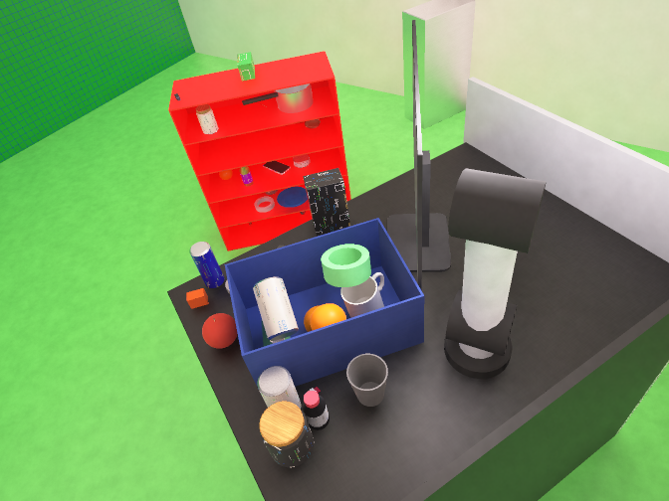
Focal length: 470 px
sensor-to-cup at 367,377 distance: 1.006 m
sensor-to-can at 277,386 distance: 0.906 m
sensor-to-monitor at 406,222 distance: 1.342 m
sensor-to-box at 327,201 distance: 1.286 m
sensor-to-point at 585,311 distance: 1.073 m
sensor-to-point at 350,372 distance: 0.958 m
distance the can at 277,386 to the monitor at 406,222: 0.638 m
